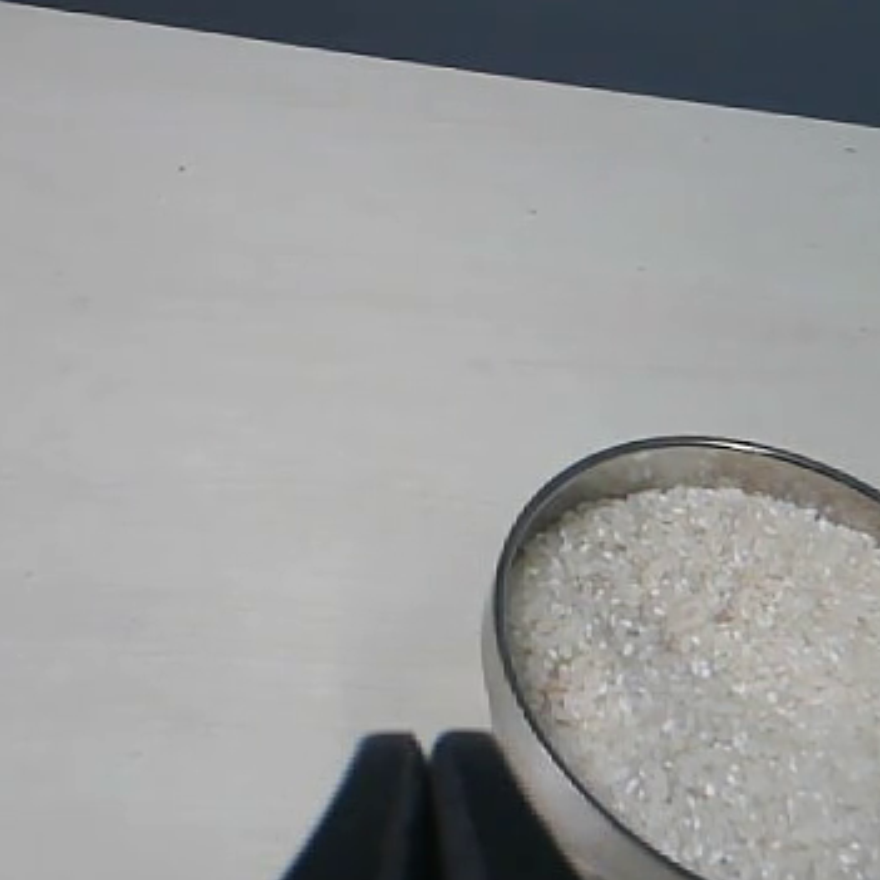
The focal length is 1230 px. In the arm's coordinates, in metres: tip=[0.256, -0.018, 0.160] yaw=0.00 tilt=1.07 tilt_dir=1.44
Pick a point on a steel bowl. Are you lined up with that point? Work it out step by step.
Steel bowl: at (618, 848)
Where the gripper would land if lowered vertically: below the image
Gap right in the image ~ 0.065 m
Gap up in the image ~ 0.052 m
Image right, in the arm's axes = (cos(yaw), sin(yaw)) = (cos(0.00), sin(0.00)) = (1.000, 0.000)
Image up, in the arm's axes = (-sin(yaw), cos(yaw)) = (0.000, 1.000)
Move = gap right * image right + gap up * image up = 0.065 * (1.000, 0.000) + 0.052 * (0.000, 1.000) = (0.065, 0.052) m
Target = tip + move = (0.256, -0.018) + (0.065, 0.052) = (0.321, 0.034) m
Length of the move = sqrt(0.065**2 + 0.052**2) = 0.083 m
Lined up (within 0.02 m)? 0.083 >= 0.02, so no
